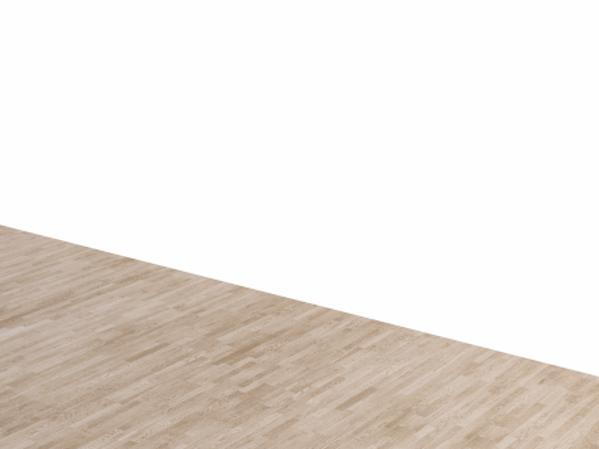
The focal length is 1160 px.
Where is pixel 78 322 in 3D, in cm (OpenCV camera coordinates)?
(-81, 36, 427)

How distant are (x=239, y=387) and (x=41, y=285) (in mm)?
1303

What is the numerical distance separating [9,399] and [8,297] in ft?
3.15

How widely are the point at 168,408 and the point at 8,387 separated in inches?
21.7

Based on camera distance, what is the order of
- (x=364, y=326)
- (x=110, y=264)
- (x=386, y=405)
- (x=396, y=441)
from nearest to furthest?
(x=396, y=441) < (x=386, y=405) < (x=364, y=326) < (x=110, y=264)

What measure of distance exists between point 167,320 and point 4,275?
2.98 ft

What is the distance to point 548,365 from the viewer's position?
385cm

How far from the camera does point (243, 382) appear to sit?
3.74 m

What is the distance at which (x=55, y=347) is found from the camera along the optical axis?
13.3ft

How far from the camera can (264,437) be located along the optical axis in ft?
11.1

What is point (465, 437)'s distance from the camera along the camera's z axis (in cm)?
337

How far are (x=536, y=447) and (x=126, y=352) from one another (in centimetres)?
144

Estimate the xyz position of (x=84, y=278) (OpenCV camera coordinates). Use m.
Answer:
(-0.87, 0.22, 4.73)

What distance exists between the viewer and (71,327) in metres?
4.22

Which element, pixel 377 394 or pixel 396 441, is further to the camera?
pixel 377 394

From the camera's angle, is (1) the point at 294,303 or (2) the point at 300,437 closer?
(2) the point at 300,437

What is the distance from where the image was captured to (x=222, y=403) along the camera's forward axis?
142 inches

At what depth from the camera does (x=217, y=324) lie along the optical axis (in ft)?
13.9

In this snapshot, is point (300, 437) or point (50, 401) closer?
point (300, 437)

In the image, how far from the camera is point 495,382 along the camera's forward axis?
3727mm

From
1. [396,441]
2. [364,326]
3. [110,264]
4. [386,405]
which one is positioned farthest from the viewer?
[110,264]

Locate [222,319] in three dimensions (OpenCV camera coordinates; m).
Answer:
(-0.28, 0.35, 4.28)

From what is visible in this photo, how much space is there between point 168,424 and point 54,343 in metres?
0.79
